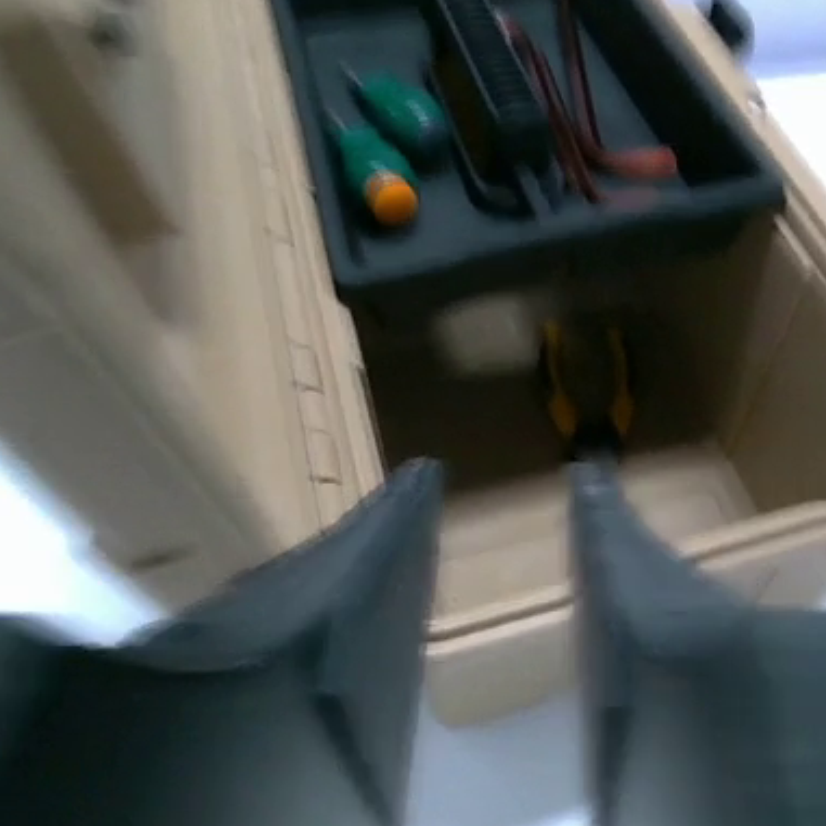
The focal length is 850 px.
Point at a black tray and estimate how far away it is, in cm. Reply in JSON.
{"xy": [347, 7], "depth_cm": 52.4}
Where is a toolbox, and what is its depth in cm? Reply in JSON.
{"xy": [98, 235], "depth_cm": 24.9}
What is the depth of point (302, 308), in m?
0.32
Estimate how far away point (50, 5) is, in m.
0.21
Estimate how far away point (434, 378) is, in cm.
51.9
